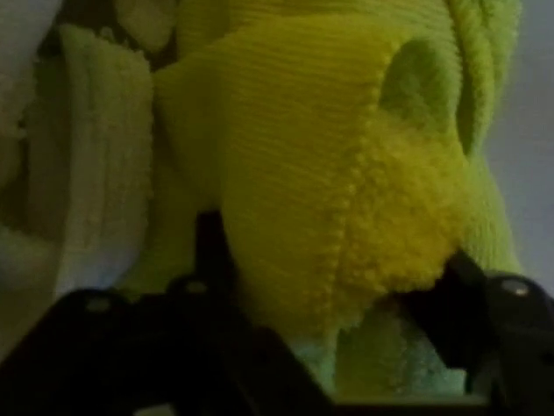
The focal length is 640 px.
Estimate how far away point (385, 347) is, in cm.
14.9
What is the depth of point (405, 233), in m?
0.136
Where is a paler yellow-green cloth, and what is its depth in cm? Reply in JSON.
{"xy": [330, 86], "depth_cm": 13.3}
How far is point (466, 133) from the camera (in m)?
0.152
